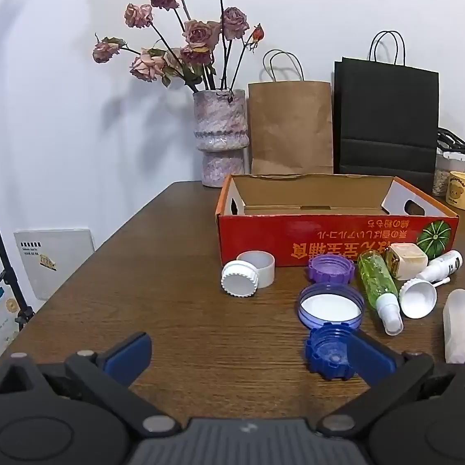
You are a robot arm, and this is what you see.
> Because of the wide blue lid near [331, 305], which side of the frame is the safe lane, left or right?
left
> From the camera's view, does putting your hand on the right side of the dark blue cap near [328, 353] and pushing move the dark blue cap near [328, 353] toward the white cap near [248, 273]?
yes
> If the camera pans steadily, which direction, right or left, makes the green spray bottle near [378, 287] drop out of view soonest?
left
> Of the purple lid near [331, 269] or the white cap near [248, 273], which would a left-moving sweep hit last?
the white cap
